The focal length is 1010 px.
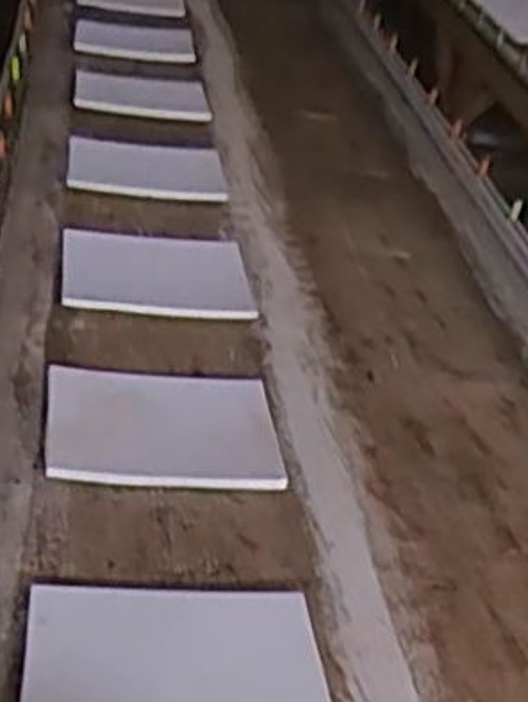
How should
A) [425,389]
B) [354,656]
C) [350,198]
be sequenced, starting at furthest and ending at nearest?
[350,198] → [425,389] → [354,656]

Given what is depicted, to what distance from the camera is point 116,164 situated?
1.660 m

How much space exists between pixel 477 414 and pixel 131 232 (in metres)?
0.579

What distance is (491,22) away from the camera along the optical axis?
8.618ft

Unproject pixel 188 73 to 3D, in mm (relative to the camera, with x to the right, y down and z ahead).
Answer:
(-153, -549, 2060)

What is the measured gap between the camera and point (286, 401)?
4.074 feet

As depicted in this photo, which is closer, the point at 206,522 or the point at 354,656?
the point at 354,656

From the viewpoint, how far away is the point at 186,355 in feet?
4.191

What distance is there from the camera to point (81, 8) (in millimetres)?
2249

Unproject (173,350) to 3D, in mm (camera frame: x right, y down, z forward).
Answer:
(-115, 0, 1280)

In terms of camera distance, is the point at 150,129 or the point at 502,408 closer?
the point at 502,408

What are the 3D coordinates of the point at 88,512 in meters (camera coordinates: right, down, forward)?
(-0.182, 0.167, 1.023)

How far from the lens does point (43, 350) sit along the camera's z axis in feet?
4.073

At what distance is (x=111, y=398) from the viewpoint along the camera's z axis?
1.187 m

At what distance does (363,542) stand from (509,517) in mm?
187

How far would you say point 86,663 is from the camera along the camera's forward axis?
85.4 centimetres

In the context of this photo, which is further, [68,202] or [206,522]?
[68,202]

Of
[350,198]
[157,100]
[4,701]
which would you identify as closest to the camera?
[4,701]

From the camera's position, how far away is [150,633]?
0.894m

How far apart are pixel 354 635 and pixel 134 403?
1.314 feet

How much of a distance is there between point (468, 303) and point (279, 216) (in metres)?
0.329

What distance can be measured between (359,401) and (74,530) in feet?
1.386

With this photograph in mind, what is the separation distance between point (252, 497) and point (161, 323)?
334 millimetres
